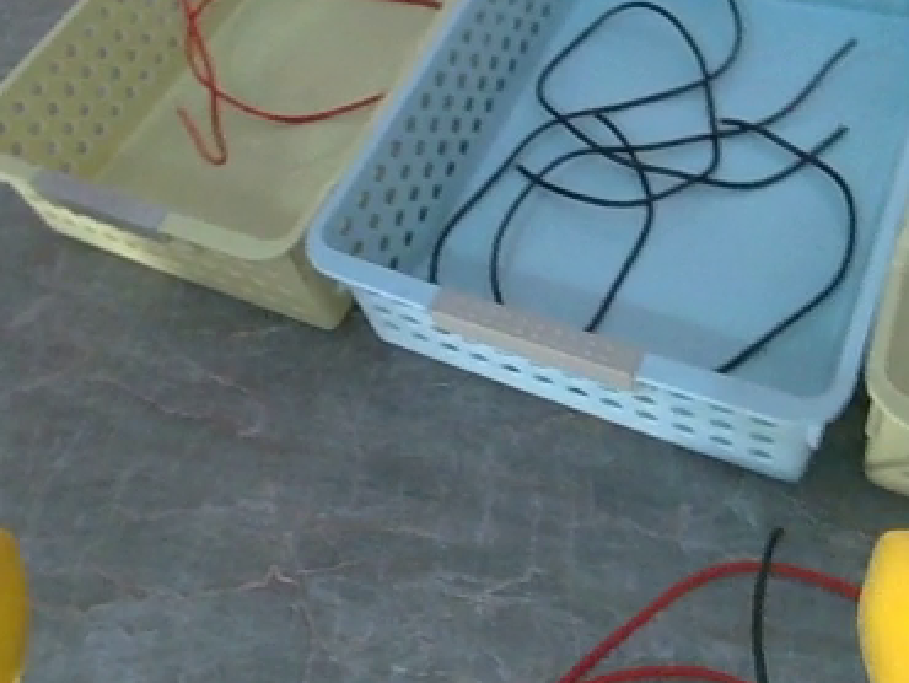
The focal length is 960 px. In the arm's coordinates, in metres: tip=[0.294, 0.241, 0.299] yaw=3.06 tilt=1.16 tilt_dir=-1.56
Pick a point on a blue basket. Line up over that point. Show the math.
Blue basket: pixel (531, 335)
Where the gripper would land: below the image
Offset right in the image: about -0.011 m
Offset up in the image: about 0.150 m
Image right, in the arm's axes = (cos(yaw), sin(yaw)) = (cos(3.06), sin(3.06)) = (-0.997, 0.082)
Image up, in the arm's axes = (-sin(yaw), cos(yaw)) = (-0.082, -0.997)
Move = offset right * image right + offset up * image up = -0.011 * (-0.997, 0.082) + 0.150 * (-0.082, -0.997) = (-0.001, -0.150) m
New position = tip + move = (0.294, 0.241) + (-0.001, -0.150) = (0.293, 0.091) m
Length of the move = sqrt((-0.001)^2 + (-0.150)^2) = 0.150 m
Lined up already (within 0.02 m)? 0.150 >= 0.02, so no
